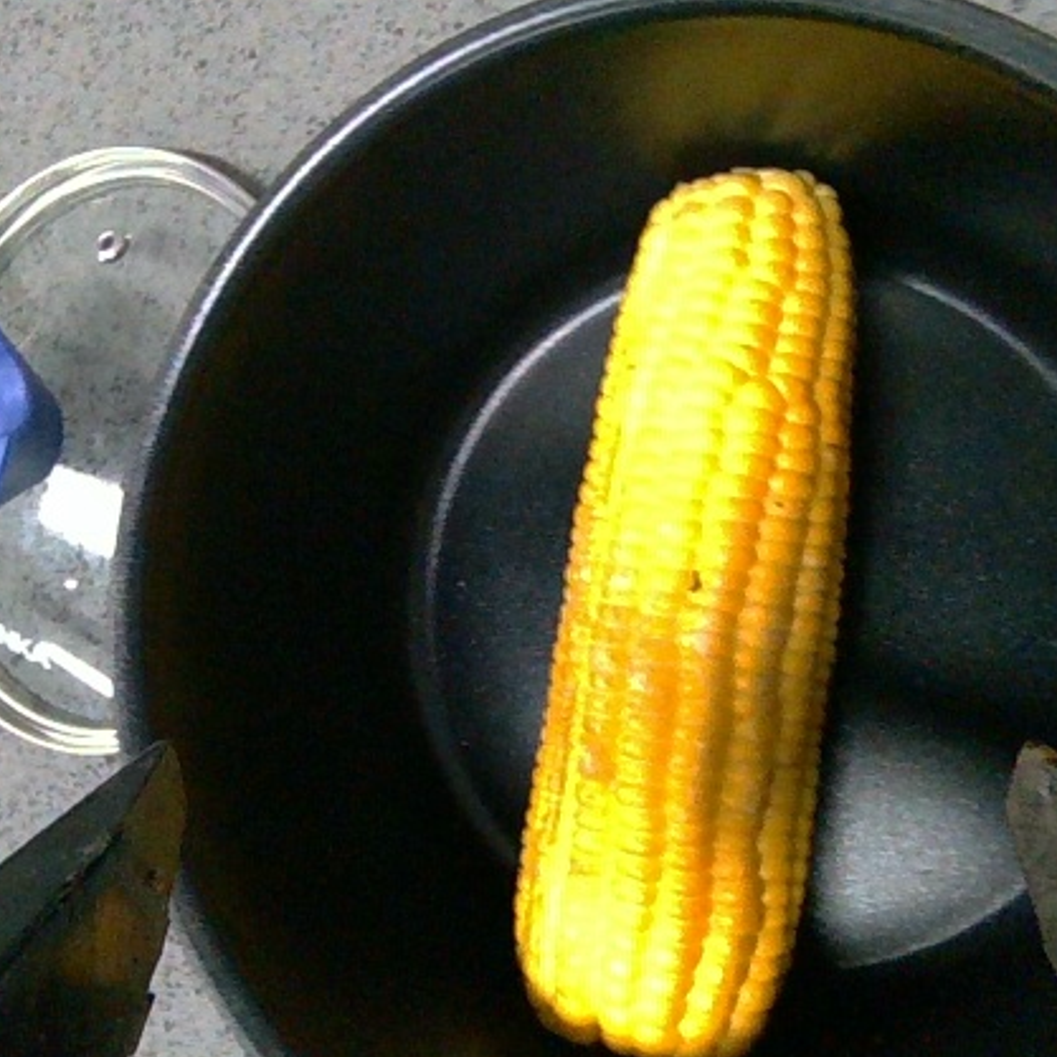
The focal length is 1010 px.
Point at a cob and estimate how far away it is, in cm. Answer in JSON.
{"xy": [695, 607], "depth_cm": 16.6}
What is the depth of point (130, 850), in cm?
8.7
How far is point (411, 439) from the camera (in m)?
0.228
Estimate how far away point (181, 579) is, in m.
0.184
